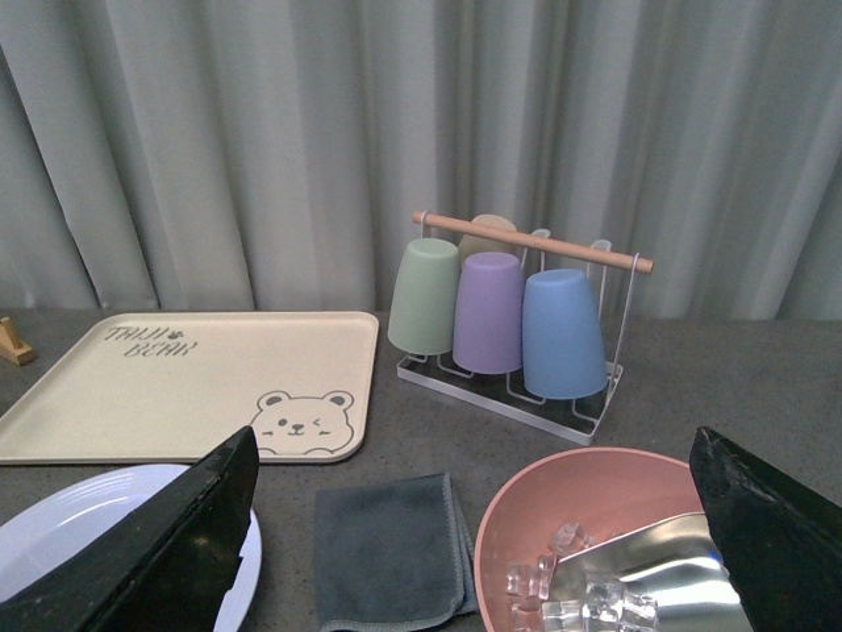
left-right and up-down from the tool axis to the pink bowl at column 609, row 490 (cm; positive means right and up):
+12.8, -22.5
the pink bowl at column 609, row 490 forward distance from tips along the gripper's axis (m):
0.192
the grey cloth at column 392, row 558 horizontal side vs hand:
left
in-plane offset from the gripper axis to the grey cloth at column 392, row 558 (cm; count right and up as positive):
-3.1, -28.7
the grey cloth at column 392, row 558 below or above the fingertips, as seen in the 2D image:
below
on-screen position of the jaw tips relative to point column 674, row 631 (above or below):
above
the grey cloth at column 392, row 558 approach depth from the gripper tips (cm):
18.0
